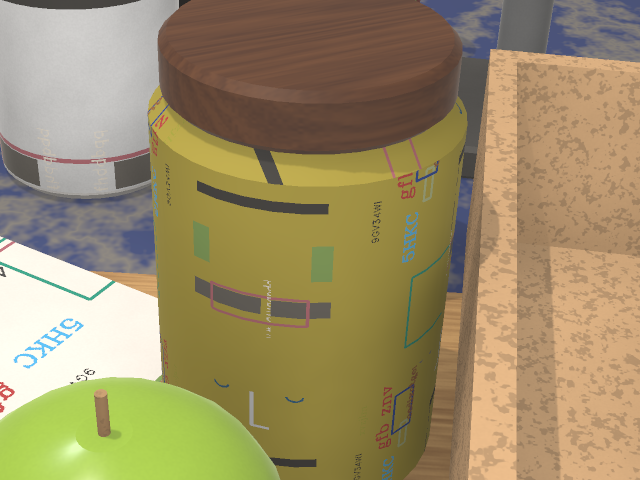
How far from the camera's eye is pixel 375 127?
23.0 cm

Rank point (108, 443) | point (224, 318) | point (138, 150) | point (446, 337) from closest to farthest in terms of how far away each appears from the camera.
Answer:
point (108, 443), point (224, 318), point (446, 337), point (138, 150)

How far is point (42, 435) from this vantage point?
0.215 meters

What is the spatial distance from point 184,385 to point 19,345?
0.304 ft

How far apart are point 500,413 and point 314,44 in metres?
0.091

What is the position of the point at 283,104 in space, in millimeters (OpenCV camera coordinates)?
(-8, -28, 224)

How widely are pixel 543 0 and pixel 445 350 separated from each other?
0.169 metres

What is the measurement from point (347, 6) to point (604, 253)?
179 millimetres

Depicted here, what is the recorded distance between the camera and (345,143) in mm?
230

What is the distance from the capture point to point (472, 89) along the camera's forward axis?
0.490 metres

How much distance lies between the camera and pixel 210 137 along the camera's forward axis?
0.238 m

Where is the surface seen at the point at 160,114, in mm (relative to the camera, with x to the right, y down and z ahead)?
(-37, -29, 252)

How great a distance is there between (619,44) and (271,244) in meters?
0.395

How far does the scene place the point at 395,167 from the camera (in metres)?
0.236

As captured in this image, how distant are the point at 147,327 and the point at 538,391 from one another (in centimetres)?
12.8

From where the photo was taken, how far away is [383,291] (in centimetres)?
25.2

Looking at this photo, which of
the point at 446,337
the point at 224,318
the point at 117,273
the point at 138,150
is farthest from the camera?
the point at 138,150

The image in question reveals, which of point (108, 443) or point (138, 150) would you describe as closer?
point (108, 443)

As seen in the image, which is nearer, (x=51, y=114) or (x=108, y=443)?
(x=108, y=443)

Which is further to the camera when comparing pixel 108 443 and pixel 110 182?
pixel 110 182

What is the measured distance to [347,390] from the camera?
264 millimetres

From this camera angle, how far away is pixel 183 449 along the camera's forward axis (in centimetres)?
21.4

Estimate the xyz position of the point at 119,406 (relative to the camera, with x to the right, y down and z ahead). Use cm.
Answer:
(-4.1, 3.4, 22.2)
